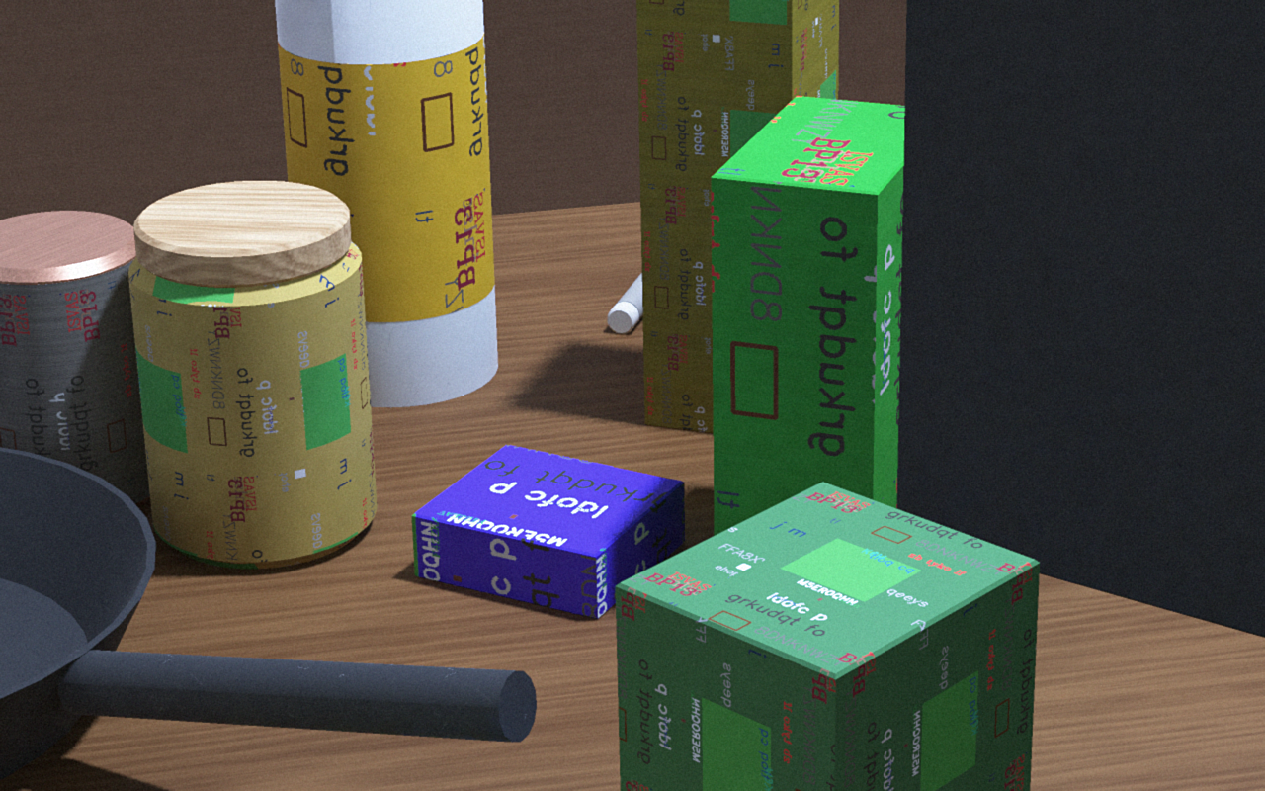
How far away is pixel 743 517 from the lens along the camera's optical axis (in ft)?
3.38

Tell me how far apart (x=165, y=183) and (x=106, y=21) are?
933 millimetres

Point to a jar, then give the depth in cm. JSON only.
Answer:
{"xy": [253, 373], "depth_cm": 104.2}

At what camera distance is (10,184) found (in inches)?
165.96

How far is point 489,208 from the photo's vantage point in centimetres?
122.4

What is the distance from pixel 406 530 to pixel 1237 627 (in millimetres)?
386

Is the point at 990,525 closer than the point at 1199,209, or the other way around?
the point at 1199,209

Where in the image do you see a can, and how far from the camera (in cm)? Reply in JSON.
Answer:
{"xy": [71, 345], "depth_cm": 108.5}

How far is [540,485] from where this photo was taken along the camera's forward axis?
3.545 feet

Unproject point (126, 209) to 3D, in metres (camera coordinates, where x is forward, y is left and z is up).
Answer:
(4.103, 0.741, 0.273)

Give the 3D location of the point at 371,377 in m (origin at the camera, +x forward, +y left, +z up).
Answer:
(1.215, 0.113, 0.008)

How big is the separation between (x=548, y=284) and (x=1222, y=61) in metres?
0.62

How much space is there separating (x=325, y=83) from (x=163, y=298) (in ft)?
0.54

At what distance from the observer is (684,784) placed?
0.63m

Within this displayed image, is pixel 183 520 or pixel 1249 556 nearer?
pixel 1249 556

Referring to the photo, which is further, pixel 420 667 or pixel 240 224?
pixel 240 224

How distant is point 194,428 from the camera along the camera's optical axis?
1.05 m

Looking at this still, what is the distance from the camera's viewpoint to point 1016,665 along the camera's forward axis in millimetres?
635

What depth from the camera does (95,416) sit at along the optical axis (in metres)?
1.10
